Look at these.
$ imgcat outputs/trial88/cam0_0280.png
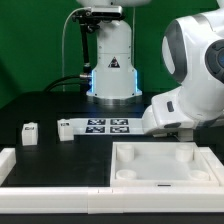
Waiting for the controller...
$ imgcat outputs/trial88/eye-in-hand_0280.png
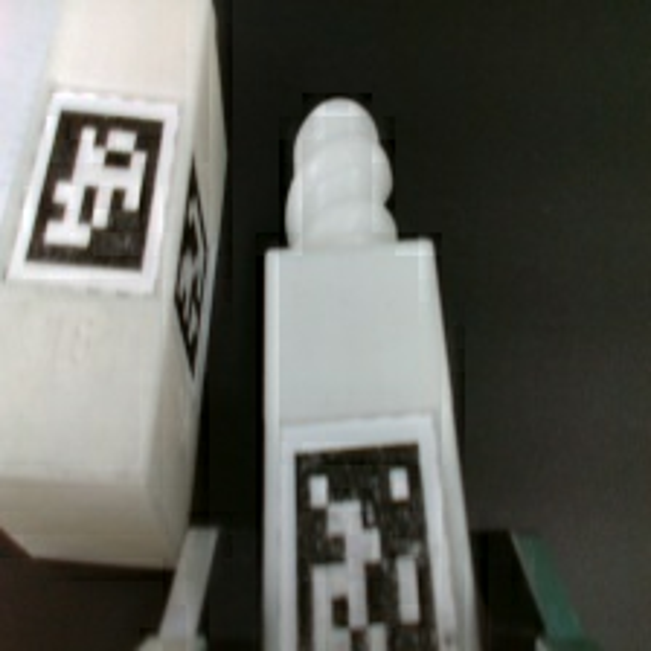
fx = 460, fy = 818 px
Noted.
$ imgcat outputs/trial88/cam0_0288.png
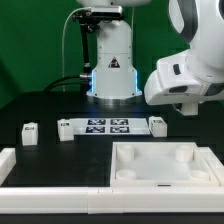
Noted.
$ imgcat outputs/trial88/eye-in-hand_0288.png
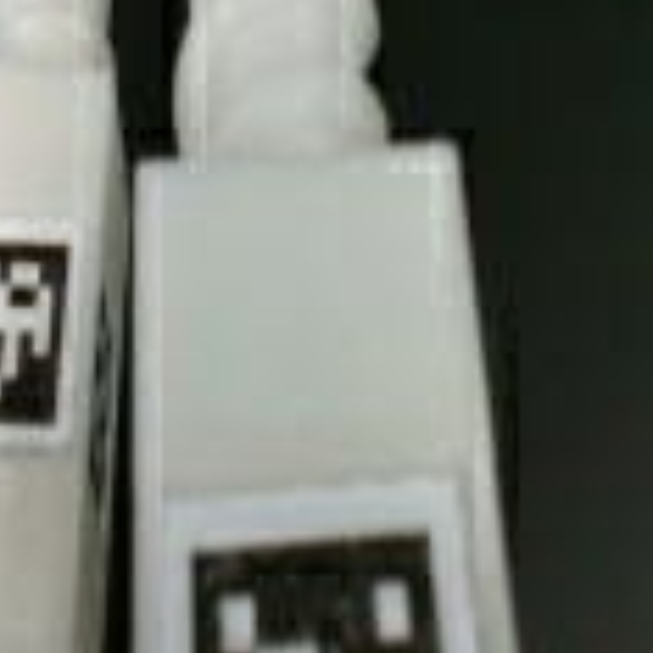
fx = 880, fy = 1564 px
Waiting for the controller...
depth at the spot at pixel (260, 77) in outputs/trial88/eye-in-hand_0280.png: 13 cm
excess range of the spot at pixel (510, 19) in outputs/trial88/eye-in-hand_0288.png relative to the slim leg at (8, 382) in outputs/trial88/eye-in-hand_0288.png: 7 cm
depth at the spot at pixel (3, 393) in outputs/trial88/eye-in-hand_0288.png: 15 cm
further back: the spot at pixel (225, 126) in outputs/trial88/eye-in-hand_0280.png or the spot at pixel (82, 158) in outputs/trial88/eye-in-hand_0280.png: the spot at pixel (225, 126) in outputs/trial88/eye-in-hand_0280.png
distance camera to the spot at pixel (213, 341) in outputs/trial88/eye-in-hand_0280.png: 11 cm
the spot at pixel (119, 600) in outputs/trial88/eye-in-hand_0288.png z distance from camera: 17 cm
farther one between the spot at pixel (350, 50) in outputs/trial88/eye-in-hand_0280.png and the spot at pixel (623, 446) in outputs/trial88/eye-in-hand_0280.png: the spot at pixel (350, 50) in outputs/trial88/eye-in-hand_0280.png
